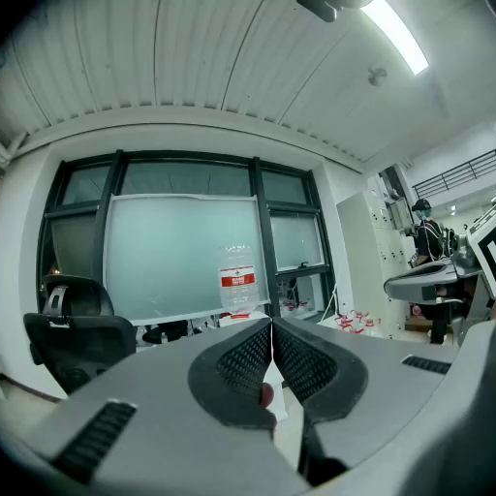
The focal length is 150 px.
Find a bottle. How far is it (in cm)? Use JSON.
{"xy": [238, 281], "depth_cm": 80.3}
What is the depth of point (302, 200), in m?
2.12
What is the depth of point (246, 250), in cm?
88.1
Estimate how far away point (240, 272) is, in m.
0.81
